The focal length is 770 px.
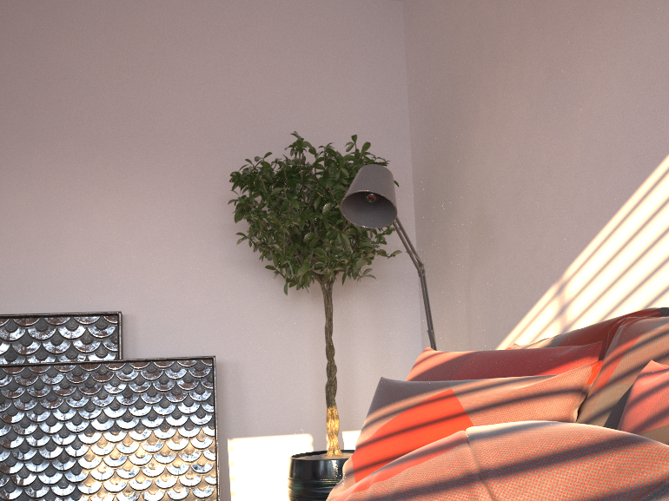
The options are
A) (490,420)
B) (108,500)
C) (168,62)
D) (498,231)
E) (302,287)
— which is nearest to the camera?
(490,420)

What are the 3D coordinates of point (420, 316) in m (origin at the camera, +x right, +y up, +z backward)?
(0.45, -0.34, -3.98)

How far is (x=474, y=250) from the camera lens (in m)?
3.26

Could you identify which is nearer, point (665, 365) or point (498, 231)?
point (665, 365)

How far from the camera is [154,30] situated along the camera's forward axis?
3963mm

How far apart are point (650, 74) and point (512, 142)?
2.82 ft

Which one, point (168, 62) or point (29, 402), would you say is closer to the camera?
point (29, 402)

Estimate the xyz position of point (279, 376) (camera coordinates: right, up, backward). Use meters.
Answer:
(-0.27, -0.63, -3.80)

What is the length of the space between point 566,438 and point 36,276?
3211 mm

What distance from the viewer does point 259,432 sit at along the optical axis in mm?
3731

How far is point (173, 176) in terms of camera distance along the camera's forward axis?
3.86 m

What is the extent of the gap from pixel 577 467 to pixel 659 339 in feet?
2.38

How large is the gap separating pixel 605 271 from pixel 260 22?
2.50 meters

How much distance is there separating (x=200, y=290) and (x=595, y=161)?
6.92 ft

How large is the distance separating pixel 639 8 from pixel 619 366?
1.09 metres

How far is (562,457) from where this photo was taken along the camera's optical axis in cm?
90

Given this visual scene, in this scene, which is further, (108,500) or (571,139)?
(108,500)

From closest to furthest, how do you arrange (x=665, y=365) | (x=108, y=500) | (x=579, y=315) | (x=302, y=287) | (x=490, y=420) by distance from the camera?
1. (x=665, y=365)
2. (x=490, y=420)
3. (x=579, y=315)
4. (x=108, y=500)
5. (x=302, y=287)

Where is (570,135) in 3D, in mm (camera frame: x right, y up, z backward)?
(756, 369, -2476)

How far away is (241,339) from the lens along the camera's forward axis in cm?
379

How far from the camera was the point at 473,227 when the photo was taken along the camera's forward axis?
3.28m

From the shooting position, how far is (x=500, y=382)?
5.50 ft

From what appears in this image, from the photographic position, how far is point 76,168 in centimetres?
377
